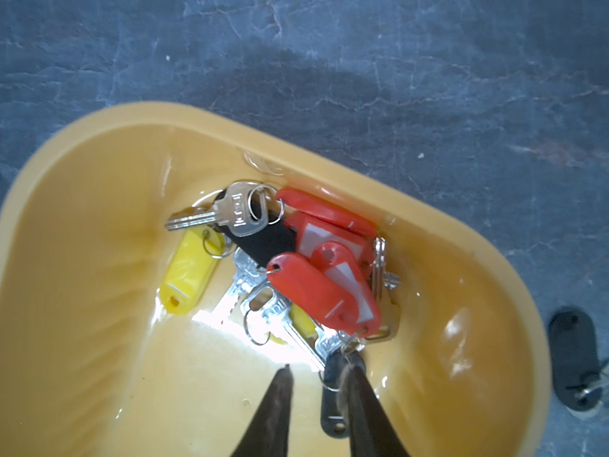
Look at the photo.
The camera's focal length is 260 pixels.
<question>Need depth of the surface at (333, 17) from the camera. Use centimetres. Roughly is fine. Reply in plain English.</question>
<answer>About 13 cm.</answer>
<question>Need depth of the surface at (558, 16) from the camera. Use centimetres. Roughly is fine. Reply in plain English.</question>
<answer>About 11 cm.</answer>
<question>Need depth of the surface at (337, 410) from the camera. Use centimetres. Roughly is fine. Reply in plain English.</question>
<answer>About 14 cm.</answer>
